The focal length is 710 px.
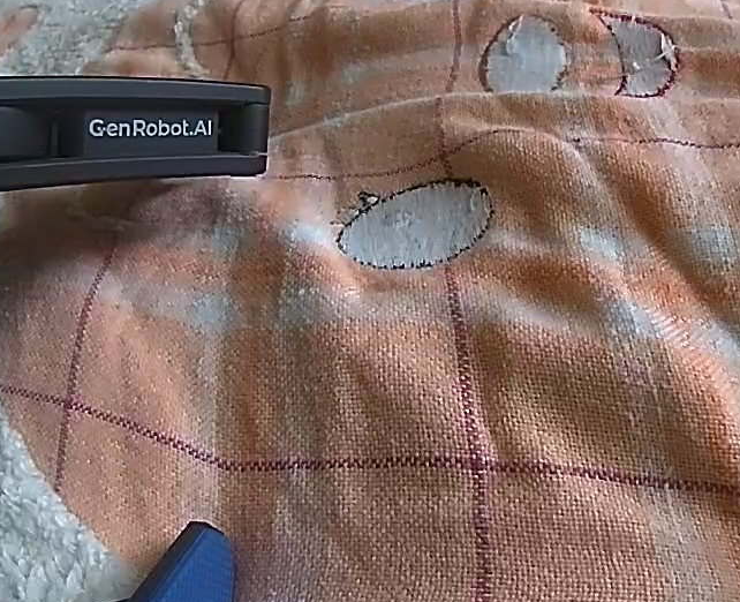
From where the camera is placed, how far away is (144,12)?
0.724 ft

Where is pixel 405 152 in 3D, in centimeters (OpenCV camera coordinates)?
(0.6, -2.8, 13.3)

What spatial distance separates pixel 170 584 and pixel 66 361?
52mm

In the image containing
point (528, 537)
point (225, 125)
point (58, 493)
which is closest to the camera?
point (528, 537)

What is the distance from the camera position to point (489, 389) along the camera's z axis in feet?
0.327

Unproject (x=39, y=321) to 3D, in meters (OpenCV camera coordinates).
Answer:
(-0.066, 0.003, 0.130)

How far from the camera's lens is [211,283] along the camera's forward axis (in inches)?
5.02

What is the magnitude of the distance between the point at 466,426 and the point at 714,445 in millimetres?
35

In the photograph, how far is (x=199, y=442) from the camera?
0.369ft

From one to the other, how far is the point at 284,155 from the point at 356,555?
0.083m

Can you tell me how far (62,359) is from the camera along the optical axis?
123 mm

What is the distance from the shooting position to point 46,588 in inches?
4.00

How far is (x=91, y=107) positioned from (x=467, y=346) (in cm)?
7.5

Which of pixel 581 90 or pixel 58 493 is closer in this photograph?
pixel 58 493

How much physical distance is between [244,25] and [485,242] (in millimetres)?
112

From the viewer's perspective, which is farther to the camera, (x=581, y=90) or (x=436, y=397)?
(x=581, y=90)

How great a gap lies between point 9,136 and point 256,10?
0.105m

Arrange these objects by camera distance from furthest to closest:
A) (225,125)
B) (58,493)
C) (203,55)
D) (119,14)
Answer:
(119,14), (203,55), (225,125), (58,493)

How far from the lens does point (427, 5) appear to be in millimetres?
161

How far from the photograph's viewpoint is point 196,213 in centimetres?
13.9

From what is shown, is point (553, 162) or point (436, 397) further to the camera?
point (553, 162)

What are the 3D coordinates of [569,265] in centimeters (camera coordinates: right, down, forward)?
(3.1, -0.6, 10.8)

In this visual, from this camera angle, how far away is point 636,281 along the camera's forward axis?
10.6cm
